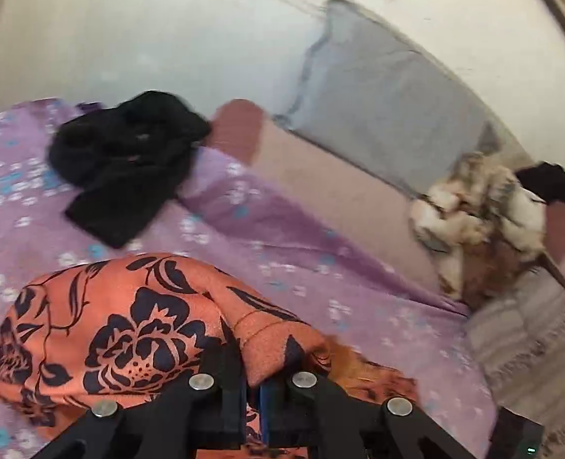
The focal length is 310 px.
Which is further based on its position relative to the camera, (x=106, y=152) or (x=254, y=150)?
(x=254, y=150)

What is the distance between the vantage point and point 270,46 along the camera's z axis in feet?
2.266

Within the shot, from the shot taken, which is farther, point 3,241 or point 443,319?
point 443,319

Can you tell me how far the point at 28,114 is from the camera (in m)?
0.498

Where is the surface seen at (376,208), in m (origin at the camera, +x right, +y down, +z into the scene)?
(0.216, -0.049, 0.686)

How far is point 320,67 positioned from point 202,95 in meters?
0.317

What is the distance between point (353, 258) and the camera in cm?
63.6

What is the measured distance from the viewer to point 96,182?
415 millimetres

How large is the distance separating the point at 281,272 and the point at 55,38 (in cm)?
89.6

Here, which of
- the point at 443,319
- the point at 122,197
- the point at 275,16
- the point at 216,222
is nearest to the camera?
the point at 122,197

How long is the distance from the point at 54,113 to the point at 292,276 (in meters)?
0.661

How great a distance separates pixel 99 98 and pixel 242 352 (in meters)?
0.894

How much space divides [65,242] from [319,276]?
0.468m

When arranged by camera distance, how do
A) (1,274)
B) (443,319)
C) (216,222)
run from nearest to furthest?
(1,274), (216,222), (443,319)

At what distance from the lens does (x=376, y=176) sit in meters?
0.744

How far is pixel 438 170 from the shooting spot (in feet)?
2.520

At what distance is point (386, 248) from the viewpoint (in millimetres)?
672

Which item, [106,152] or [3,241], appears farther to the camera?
[106,152]

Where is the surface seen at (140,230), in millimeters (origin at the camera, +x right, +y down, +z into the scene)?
(-225, 0, 455)

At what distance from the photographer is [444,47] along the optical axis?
708 millimetres

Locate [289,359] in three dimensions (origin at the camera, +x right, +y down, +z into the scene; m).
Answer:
(0.003, 0.037, 0.083)

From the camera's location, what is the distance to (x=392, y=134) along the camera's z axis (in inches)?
27.90

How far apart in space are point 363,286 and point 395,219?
0.585 ft
